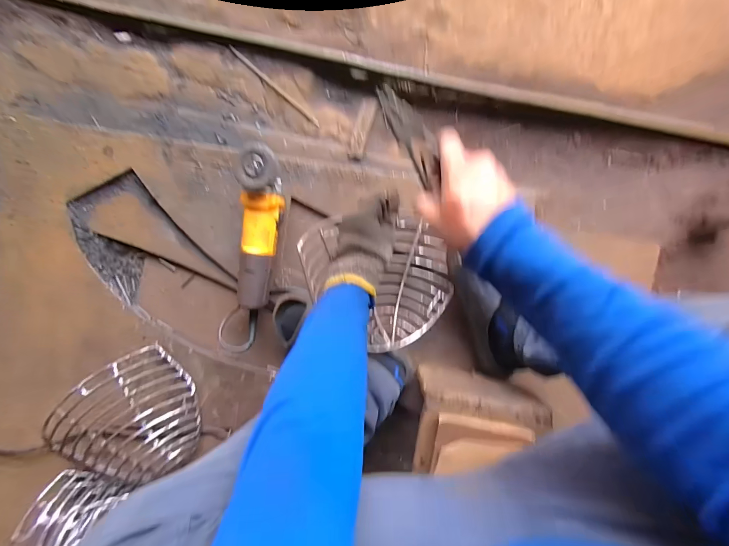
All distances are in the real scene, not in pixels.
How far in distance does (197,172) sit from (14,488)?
72.4 cm

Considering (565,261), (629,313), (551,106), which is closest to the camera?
(629,313)

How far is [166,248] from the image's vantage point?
2.096ft

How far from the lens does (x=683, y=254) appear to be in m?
0.626

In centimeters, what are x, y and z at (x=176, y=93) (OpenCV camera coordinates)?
(-36.4, -34.8, 64.9)

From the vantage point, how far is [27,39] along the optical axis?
0.657 m

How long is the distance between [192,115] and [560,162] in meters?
0.712

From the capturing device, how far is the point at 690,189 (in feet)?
1.955

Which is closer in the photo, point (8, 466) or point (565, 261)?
point (565, 261)

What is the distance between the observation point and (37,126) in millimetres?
610

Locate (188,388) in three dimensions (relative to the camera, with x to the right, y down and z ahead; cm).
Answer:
(-33.6, 22.2, 64.3)

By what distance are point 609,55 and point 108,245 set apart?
1.029 meters

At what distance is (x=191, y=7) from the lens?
0.652m

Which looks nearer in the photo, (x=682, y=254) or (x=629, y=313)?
(x=629, y=313)

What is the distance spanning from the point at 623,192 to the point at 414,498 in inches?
25.08

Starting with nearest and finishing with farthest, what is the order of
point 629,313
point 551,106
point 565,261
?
point 629,313 < point 565,261 < point 551,106

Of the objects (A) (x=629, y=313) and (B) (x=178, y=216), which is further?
(B) (x=178, y=216)

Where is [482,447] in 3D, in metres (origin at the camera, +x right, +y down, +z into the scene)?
(0.169, 0.249, 0.479)

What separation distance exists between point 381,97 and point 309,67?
42.8cm

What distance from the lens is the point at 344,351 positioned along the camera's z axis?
0.356 metres

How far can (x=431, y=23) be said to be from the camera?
0.643m

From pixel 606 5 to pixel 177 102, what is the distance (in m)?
0.828

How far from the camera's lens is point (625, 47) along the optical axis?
633 millimetres
